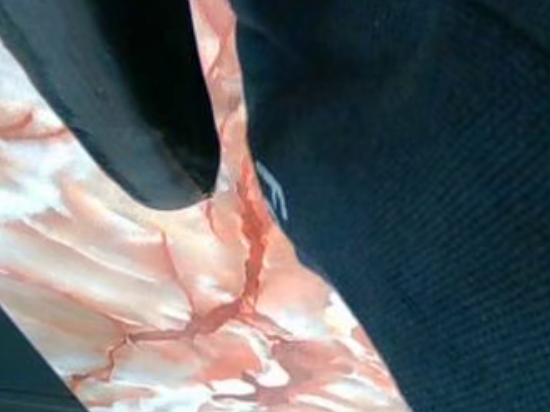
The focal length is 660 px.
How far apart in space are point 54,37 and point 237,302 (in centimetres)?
27.6

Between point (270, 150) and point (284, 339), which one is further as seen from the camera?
point (284, 339)

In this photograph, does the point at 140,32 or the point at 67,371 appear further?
the point at 67,371

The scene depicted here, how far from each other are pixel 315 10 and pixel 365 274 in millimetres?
30

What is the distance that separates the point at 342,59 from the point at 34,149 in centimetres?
21.7

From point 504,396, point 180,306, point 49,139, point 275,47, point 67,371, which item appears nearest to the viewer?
point 504,396

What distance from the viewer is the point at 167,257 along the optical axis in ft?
1.020

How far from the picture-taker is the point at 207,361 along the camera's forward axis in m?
0.396

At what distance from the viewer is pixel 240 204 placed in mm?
272

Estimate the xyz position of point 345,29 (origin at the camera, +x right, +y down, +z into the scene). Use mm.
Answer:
(8, -18, 70)

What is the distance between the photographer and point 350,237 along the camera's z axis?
69mm

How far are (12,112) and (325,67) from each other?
0.205 metres

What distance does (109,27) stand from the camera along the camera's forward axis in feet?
0.221

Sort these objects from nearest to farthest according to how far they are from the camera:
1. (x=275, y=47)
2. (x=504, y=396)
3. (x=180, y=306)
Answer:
(x=504, y=396)
(x=275, y=47)
(x=180, y=306)

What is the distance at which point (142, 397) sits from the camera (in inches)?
18.07

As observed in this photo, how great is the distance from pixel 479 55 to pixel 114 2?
0.035 m

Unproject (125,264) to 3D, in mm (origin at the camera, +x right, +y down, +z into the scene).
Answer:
(-68, 27, 322)

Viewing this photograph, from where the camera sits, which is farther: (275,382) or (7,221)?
(275,382)

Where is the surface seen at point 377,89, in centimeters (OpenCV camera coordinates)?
(1.0, -1.2, 6.6)

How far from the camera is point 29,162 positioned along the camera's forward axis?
27.1 cm

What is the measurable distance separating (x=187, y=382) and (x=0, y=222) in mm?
172

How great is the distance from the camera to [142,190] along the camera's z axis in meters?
0.094

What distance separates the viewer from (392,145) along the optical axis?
0.064 metres
